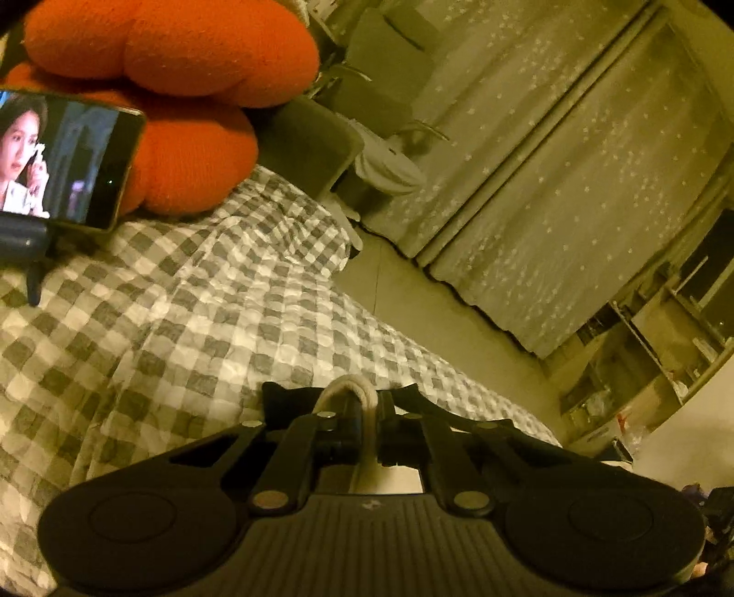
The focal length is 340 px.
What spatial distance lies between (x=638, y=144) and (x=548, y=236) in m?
0.908

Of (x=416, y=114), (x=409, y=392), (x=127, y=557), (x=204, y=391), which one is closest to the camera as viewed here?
(x=127, y=557)

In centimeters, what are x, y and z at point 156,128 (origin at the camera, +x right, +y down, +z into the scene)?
(-19.1, -16.9, 22.6)

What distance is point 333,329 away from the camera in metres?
0.324

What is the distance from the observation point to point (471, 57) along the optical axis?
1.326 m

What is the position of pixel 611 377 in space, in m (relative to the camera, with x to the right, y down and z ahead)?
(1.678, 0.404, 1.931)

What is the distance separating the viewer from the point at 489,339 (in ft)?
6.507

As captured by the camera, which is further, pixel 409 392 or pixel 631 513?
pixel 409 392

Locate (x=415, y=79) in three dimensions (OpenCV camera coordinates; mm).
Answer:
(220, -1168, 1366)

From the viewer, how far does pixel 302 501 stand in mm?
60

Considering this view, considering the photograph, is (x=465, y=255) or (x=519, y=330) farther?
(x=519, y=330)

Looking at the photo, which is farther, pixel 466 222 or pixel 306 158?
pixel 466 222

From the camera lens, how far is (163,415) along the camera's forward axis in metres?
0.164

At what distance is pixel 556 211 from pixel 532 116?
1.849 feet

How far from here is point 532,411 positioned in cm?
168.6

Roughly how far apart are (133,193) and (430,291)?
1.723m

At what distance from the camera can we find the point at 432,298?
1.814m

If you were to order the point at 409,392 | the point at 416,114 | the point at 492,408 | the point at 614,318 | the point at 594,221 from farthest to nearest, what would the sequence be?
1. the point at 614,318
2. the point at 594,221
3. the point at 416,114
4. the point at 492,408
5. the point at 409,392

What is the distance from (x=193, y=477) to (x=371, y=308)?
4.155 feet

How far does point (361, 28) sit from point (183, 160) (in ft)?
4.404

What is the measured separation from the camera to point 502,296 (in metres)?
2.009

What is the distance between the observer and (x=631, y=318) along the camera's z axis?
6.854 ft

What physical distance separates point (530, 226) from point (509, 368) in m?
0.841
